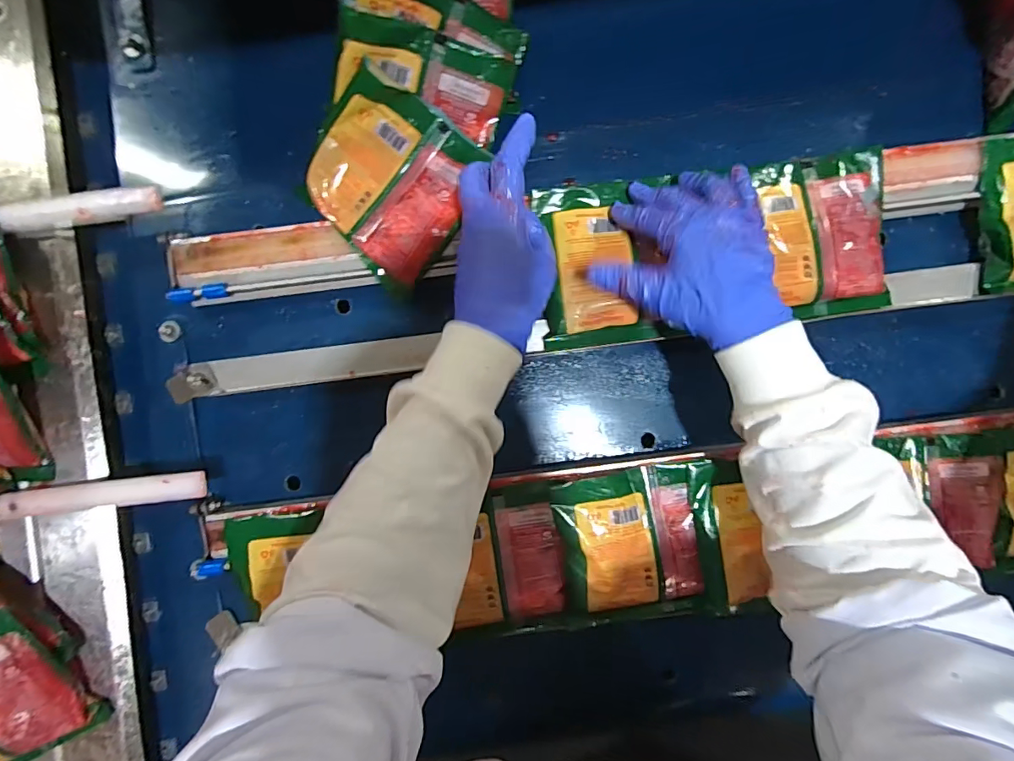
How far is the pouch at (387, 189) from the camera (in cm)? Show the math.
Edges: (440, 112), (353, 248)
Actual size ≈ 13.0 cm
Apparent size = √((440 − 353)² + (248 − 112)²) = 161 px
Focal length ≈ 480 px
Distance from the camera = focal length × actual size / apparent size = 480 × 13.0 / 161 = 38.8 cm
